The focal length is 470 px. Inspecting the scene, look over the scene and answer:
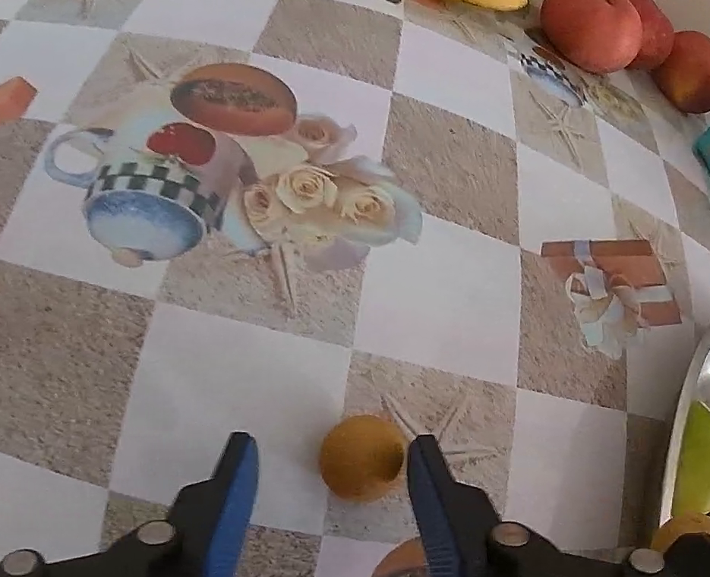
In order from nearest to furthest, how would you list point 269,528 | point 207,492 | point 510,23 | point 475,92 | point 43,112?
1. point 207,492
2. point 269,528
3. point 43,112
4. point 475,92
5. point 510,23

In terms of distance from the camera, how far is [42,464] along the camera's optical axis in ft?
0.36

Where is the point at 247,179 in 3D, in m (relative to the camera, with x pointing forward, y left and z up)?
(0.164, 0.039, 0.040)

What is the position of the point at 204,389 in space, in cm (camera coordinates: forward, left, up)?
(13.4, 4.5, -3.0)

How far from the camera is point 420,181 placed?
188 millimetres

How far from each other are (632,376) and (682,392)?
0.03 meters

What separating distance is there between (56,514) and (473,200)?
19.4 cm

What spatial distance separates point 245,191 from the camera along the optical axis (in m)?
0.16

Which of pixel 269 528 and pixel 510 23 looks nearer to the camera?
pixel 269 528

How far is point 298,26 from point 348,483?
0.20 metres

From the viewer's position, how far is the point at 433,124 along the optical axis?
202 millimetres

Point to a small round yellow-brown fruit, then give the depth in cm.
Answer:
(362, 456), 12.1 cm

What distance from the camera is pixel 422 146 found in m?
0.20

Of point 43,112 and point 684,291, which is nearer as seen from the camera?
point 43,112

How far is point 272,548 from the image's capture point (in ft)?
0.40

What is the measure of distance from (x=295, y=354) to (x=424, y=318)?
4.9 cm

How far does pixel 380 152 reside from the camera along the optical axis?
0.615 ft

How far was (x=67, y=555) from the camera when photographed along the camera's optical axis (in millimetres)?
101
